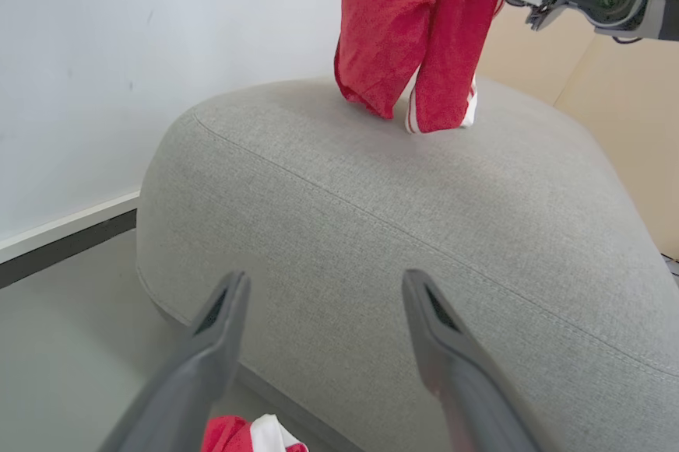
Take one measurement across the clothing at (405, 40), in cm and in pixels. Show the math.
Real size: about 12.2 cm
Edges: (340, 35), (481, 47)
Size in pixels = sqrt((481 - 340)^2 + (47 - 35)^2) = 142 px
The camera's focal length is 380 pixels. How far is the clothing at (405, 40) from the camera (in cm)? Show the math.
Distance from the camera = focal length * real size / size in pixels = 380 * 12.2 / 142 = 32.6 cm
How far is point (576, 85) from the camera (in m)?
1.20
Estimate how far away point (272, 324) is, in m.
0.36
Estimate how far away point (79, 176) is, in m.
0.55
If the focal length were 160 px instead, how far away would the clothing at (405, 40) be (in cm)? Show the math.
Distance from the camera = focal length * real size / size in pixels = 160 * 12.2 / 142 = 13.7 cm
